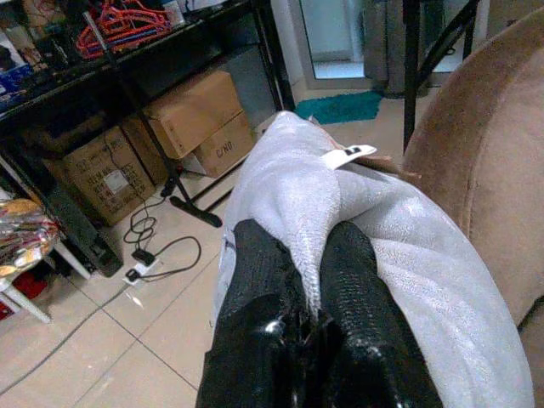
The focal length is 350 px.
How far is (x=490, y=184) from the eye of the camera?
14.76 inches

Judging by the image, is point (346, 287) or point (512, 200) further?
point (512, 200)

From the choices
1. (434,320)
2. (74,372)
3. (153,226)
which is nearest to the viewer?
(434,320)

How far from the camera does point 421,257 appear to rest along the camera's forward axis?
10.6 cm

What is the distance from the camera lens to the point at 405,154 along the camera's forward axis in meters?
0.432

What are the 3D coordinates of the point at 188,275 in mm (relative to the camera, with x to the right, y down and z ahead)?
(-307, 264, 1227)

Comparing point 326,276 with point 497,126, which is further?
point 497,126

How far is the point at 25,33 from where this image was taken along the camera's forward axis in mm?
1358

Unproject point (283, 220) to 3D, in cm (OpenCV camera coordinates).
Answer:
(0.2, 0.4, 7.5)

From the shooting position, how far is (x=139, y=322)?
44.51 inches

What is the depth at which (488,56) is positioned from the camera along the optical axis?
1.439ft

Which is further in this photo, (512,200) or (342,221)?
(512,200)

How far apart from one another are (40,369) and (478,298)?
1.385 m

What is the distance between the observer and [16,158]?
3.450 ft

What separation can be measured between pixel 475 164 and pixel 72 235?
4.218ft

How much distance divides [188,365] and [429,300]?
1018mm

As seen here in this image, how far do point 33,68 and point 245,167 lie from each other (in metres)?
1.604

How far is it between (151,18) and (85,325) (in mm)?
1065

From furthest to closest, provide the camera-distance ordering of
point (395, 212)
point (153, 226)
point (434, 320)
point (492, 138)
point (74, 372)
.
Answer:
point (153, 226)
point (74, 372)
point (492, 138)
point (395, 212)
point (434, 320)

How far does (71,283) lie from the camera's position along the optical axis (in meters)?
1.382

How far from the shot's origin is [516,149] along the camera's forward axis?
15.15 inches

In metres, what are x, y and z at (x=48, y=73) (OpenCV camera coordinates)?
(-0.805, -0.458, 1.209)

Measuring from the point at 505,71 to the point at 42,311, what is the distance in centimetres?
150.8
